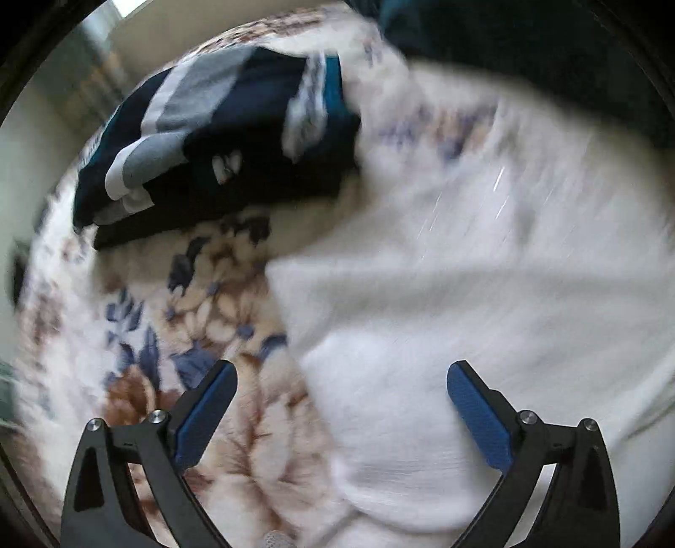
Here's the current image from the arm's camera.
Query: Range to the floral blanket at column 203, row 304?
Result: Approx. 199 millimeters.
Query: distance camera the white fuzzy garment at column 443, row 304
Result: Approx. 155 millimeters.
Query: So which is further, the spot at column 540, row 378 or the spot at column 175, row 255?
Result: The spot at column 175, row 255.
